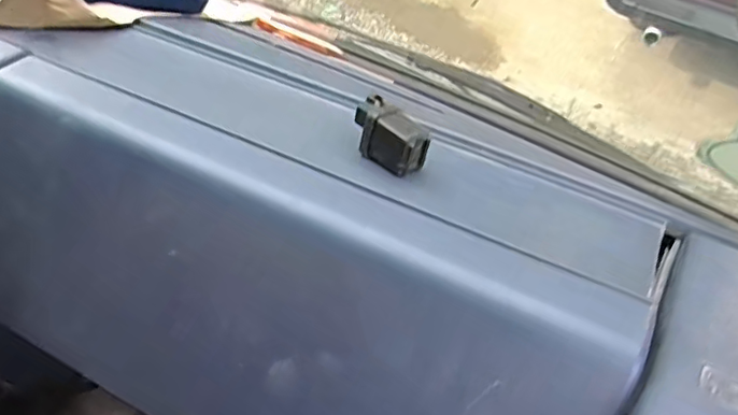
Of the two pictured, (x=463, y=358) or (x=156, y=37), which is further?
(x=156, y=37)

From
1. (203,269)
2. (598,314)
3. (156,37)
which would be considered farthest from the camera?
(156,37)

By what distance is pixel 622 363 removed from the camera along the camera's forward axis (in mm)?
264

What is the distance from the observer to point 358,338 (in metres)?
0.303

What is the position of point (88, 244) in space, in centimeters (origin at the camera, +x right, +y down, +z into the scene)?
(-16.9, 2.2, 37.0)

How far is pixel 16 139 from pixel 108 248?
3.88 inches

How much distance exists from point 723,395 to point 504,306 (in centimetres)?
9.4

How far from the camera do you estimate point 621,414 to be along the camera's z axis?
0.858ft

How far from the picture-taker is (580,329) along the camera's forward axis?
0.273 metres

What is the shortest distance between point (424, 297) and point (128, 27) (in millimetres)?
344

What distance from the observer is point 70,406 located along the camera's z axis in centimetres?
93.0

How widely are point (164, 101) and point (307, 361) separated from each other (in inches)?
7.20

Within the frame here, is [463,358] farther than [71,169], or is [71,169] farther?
[71,169]

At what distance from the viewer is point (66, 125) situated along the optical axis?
14.58 inches

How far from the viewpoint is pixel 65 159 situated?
0.372 m

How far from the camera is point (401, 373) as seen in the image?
299mm

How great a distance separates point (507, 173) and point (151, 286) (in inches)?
8.82

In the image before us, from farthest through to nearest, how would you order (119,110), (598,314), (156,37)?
(156,37) → (119,110) → (598,314)

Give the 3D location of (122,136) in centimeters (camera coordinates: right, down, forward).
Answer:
(-14.4, -4.2, 35.9)

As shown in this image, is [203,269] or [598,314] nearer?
[598,314]

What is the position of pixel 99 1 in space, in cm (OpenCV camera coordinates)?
(-22.0, -16.8, 50.3)

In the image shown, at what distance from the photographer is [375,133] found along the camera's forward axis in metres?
0.362

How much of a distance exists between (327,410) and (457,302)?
94 mm
